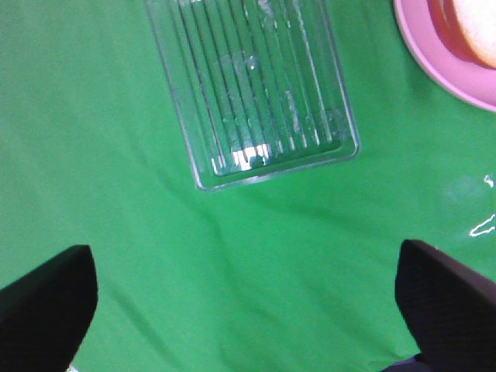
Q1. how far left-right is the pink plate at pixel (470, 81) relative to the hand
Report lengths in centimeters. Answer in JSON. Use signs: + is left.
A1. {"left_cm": -18.0}

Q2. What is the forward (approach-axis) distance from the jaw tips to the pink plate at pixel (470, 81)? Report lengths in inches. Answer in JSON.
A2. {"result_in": 8.1}

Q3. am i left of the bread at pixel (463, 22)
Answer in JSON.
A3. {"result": true}

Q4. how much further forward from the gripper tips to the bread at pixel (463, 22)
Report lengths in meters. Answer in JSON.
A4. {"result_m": 0.211}

